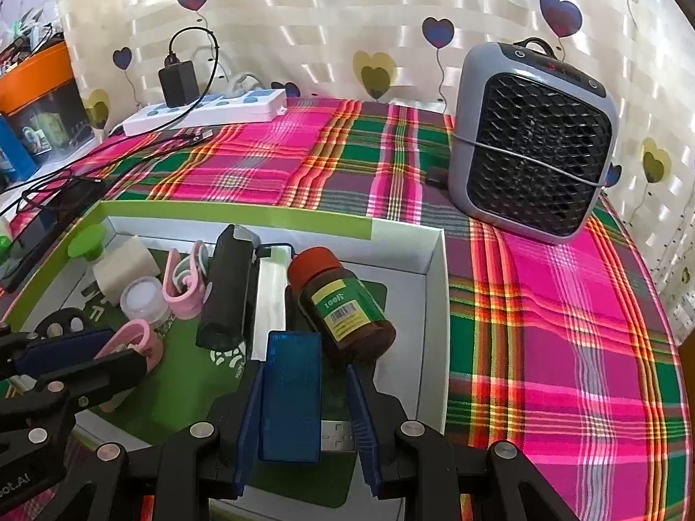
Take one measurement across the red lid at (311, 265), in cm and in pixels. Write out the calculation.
Physical size ≈ 2.4 cm
Edge pixels: (289, 278), (332, 253)
Size in pixels = √((332 − 289)² + (278 − 253)²) = 50 px
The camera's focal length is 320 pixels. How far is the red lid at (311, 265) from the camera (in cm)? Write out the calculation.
Distance = focal length × physical size ÷ size in pixels = 320 × 2.4 ÷ 50 = 15.4 cm
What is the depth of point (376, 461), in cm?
7.0
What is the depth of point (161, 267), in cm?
19.3
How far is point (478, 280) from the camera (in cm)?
16.9
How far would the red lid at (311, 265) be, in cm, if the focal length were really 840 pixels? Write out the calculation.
Distance = focal length × physical size ÷ size in pixels = 840 × 2.4 ÷ 50 = 40.3 cm
